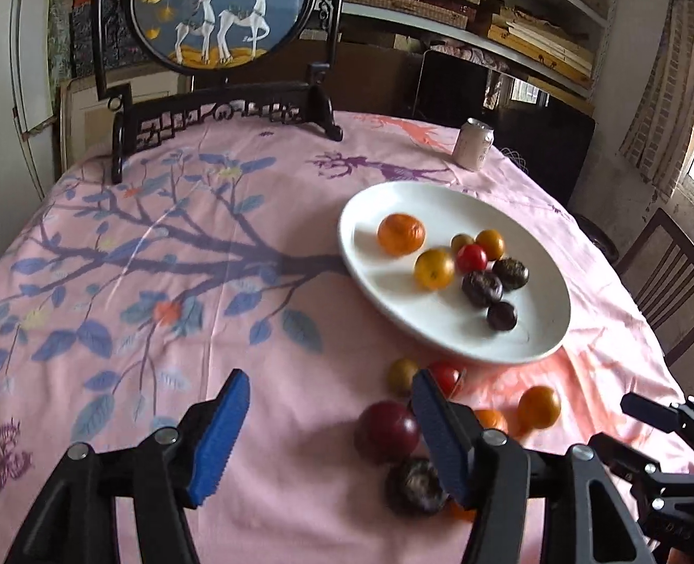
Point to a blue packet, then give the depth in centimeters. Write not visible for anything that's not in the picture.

not visible

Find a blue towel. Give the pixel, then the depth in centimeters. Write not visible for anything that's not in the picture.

not visible

